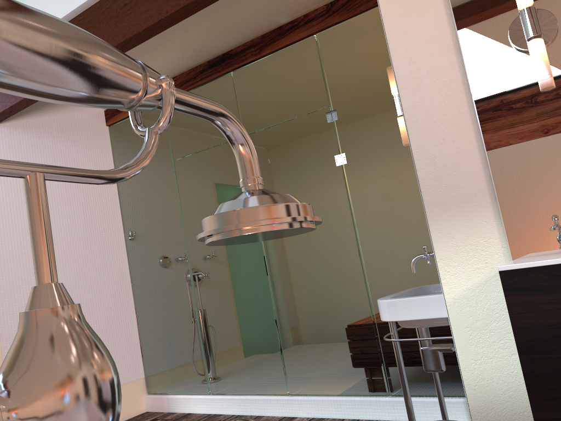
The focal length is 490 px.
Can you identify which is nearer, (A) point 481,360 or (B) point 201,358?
(A) point 481,360

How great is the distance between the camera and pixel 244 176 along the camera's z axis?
278 mm

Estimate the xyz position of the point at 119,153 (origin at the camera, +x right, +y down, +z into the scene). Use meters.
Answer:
(-1.34, -0.64, 4.06)

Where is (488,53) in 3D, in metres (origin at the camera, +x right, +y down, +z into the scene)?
(0.66, -0.56, 1.53)

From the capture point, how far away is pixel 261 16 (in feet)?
10.2

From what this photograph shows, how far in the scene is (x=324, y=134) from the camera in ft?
9.93

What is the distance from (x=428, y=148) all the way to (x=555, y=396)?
0.85 metres

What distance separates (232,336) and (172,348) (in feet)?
2.01

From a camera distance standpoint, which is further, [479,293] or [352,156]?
[352,156]

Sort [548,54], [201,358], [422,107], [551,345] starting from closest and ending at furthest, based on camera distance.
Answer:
[551,345], [548,54], [422,107], [201,358]

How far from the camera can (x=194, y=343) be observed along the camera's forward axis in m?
3.62

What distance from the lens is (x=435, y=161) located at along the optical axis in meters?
1.62

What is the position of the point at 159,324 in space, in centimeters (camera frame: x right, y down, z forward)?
(-95, 74, 381)

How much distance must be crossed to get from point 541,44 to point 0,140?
3.30 metres

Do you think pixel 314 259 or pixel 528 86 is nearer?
pixel 528 86

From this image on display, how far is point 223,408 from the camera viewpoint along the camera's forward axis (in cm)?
346

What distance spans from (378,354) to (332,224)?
0.82 metres

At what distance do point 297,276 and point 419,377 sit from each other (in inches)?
37.2

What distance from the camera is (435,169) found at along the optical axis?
1.62m

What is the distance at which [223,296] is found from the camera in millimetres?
3456

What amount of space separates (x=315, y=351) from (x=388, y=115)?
59.3 inches

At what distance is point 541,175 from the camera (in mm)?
1438

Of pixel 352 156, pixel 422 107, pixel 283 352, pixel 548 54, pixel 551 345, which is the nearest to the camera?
pixel 551 345
